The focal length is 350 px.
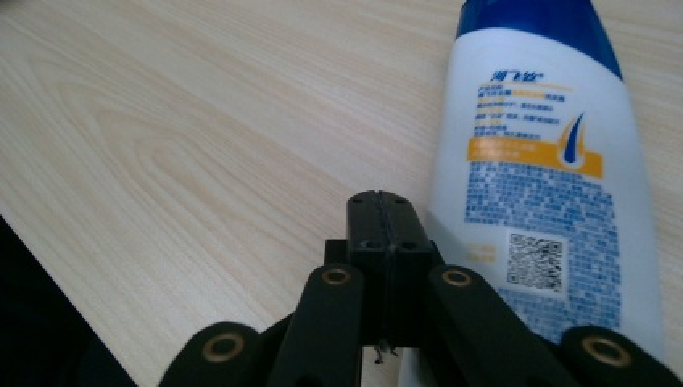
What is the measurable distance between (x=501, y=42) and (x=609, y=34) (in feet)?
0.23

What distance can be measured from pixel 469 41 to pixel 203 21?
15.6 centimetres

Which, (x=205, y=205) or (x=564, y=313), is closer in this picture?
(x=564, y=313)

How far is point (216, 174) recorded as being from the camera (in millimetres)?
159

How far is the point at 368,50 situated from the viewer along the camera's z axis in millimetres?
167

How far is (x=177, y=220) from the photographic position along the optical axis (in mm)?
154

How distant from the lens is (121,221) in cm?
16.0

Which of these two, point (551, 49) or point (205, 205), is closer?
point (551, 49)

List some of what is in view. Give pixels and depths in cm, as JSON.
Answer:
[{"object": "blue cap", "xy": [540, 23], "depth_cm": 11.0}]

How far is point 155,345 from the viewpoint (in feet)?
0.44

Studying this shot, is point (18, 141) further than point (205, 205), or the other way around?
point (18, 141)

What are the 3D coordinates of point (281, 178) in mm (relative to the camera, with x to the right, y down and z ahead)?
(-26, -6, 151)

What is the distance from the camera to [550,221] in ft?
0.29

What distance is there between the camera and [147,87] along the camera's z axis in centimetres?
19.1

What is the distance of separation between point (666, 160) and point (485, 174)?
0.08 meters

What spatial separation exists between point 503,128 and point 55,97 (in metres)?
0.24

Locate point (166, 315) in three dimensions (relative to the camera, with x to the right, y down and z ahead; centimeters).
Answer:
(-6.9, 4.8, 13.8)

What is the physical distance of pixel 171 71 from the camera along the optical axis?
0.627 feet
